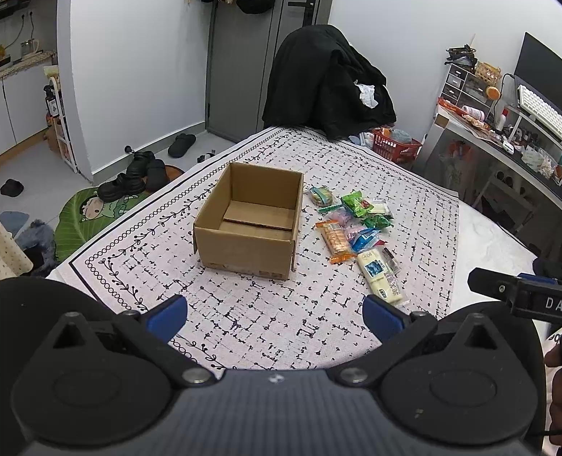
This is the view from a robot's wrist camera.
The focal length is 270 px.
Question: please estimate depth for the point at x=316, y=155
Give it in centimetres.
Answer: 73.2 cm

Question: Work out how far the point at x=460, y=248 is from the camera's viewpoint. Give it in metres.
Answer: 0.541 m

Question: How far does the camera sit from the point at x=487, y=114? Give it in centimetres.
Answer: 72.3 cm

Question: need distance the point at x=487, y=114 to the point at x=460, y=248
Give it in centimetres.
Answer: 62.7 cm

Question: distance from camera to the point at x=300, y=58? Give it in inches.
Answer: 28.2 in

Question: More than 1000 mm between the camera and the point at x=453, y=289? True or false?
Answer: false

